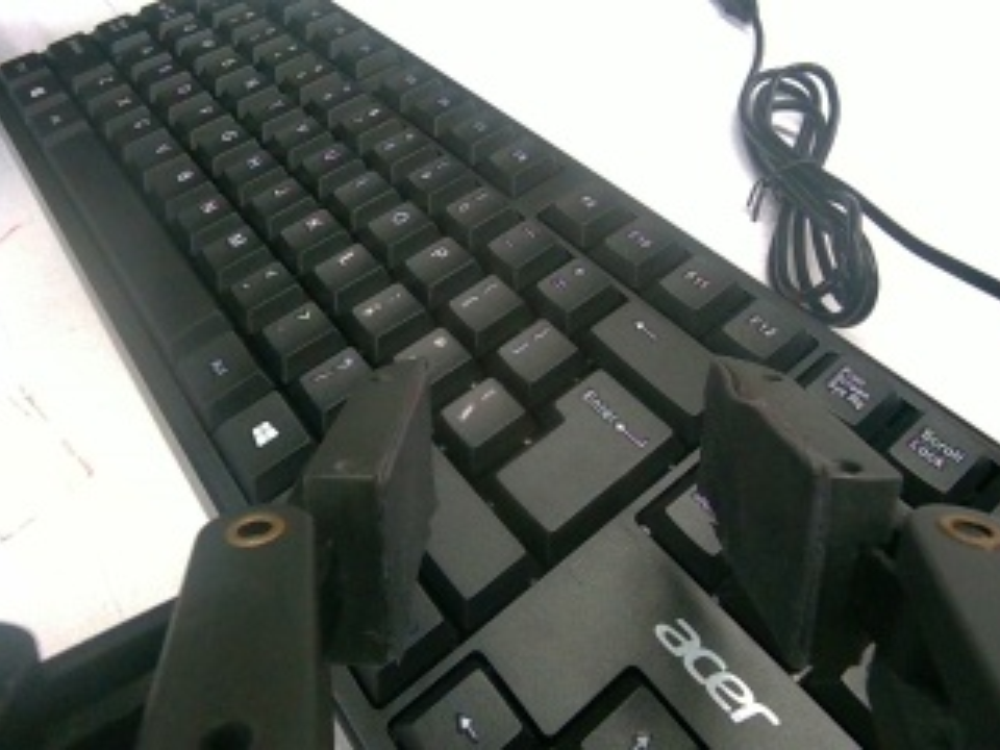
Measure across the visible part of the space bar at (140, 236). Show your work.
Physical span ≈ 1.6 cm
Edge pixels: (108, 256), (159, 225)
Span in the image = sqrt((159 - 108)^2 + (256 - 225)^2) = 60 px
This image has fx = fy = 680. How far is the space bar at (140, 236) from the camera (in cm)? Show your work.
Distance = focal length * physical span / span in the image = 680 * 1.6 / 60 = 18.1 cm
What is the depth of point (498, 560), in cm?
12.3
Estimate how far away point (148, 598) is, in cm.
14.3
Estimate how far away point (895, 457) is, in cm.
12.8
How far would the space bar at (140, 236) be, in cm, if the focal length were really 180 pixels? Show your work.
Distance = focal length * physical span / span in the image = 180 * 1.6 / 60 = 4.8 cm
